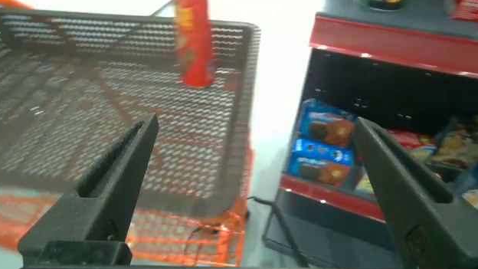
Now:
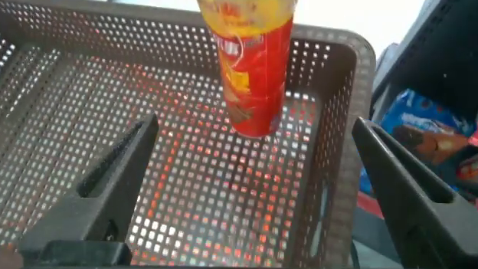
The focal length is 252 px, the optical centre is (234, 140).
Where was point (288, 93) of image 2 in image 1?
[221, 70]
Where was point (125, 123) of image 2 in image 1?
[96, 92]
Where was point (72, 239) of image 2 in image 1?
on the gripper
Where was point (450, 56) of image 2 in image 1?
[329, 73]
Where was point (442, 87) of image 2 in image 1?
[331, 96]
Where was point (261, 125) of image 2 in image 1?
[201, 72]
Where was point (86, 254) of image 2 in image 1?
on the gripper
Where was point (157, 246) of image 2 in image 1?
hidden
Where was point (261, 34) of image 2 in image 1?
out of view
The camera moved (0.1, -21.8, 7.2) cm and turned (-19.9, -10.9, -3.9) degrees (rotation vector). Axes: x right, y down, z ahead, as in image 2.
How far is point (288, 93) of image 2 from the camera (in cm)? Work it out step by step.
Match in image 1: (221, 70)
Lens distortion: small
Without the rotation = (221, 70) rotated by (19.9, 10.9, 3.9) degrees = (281, -40)
Parallax in y = -40 - 93 = -133 px
Pixels from centre = -40 - 140 = -180 px
Depth = (focal length · move down - pixels from centre · move ahead) / parallax = (252 · (-21.8) - (-180) · 7.2) / (-133) = (-5493.6 - (-1296)) / (-133) = -4197.6 / (-133) = 31.6 cm
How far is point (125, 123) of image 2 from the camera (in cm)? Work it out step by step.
Match in image 1: (96, 92)
Lens distortion: small
Without the rotation = (96, 92) rotated by (19.9, 10.9, 3.9) degrees = (146, -9)
Parallax in y = -9 - 123 = -132 px
Pixels from centre = -9 - 140 = -149 px
Depth = (focal length · move down - pixels from centre · move ahead) / parallax = (252 · (-21.8) - (-149) · 7.2) / (-132) = (-5493.6 - (-1072.8)) / (-132) = -4420.8 / (-132) = 33.5 cm
